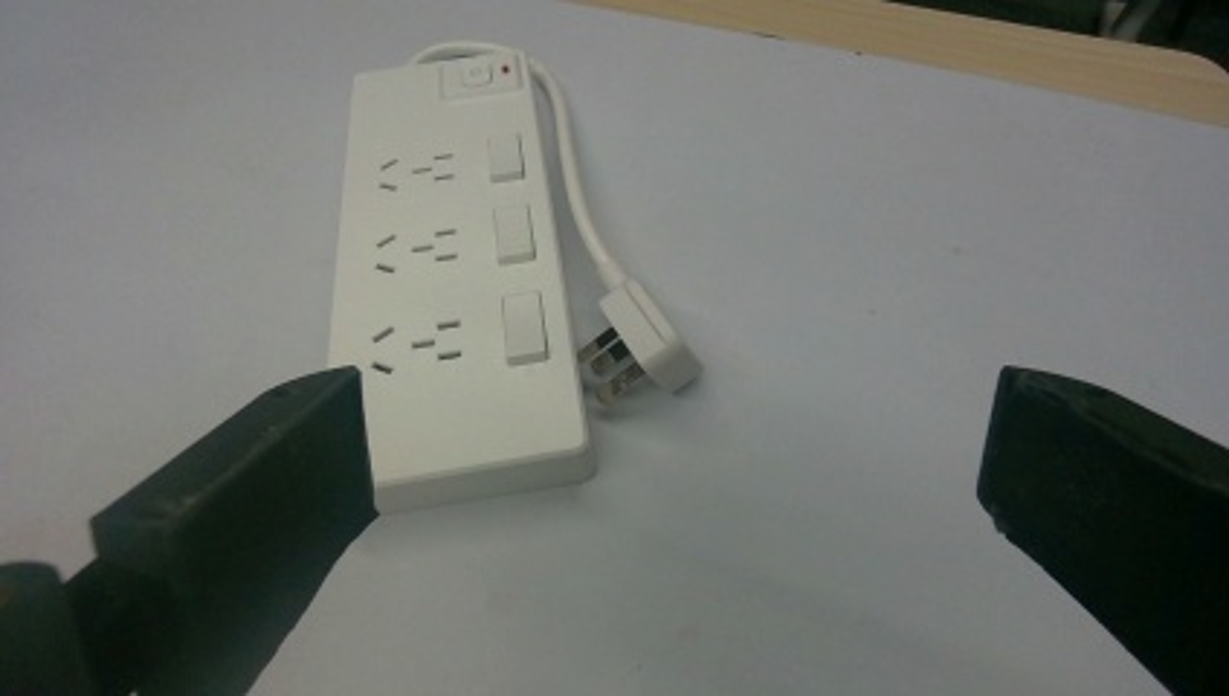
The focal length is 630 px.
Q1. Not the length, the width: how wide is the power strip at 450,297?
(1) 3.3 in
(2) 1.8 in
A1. 1

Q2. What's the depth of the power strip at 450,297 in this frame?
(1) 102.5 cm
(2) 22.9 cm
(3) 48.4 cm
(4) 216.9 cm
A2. 2

